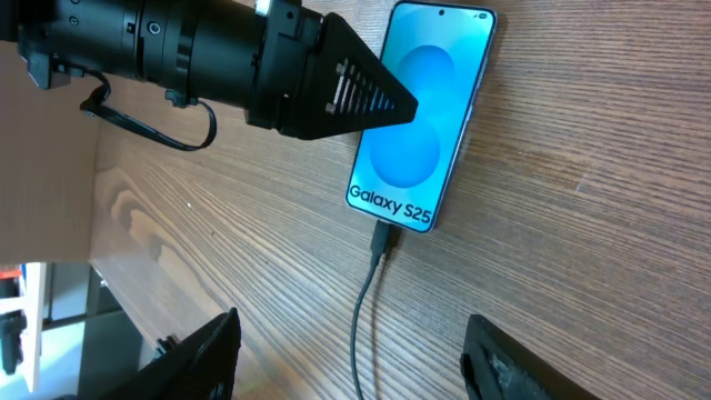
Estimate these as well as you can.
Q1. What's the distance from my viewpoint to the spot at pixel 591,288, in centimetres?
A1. approximately 19.0 centimetres

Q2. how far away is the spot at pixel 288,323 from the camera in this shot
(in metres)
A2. approximately 0.348 metres

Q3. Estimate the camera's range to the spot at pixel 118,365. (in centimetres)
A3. approximately 278.7 centimetres

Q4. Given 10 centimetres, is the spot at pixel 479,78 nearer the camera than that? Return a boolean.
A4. false

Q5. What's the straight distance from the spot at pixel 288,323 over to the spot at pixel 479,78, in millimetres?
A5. approximately 272 millimetres

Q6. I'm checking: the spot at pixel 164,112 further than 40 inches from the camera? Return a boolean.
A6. false

